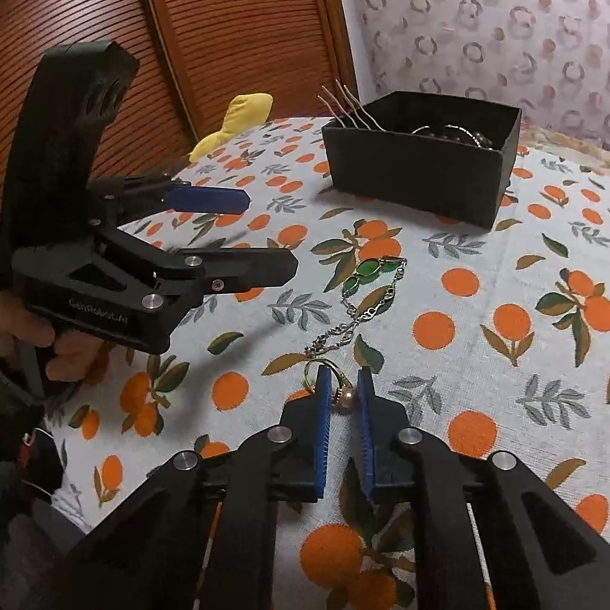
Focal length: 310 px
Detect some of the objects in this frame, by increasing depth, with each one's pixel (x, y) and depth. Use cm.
- black box: [466, 183]; 16.5 cm
- yellow cloth: [244, 112]; 52.6 cm

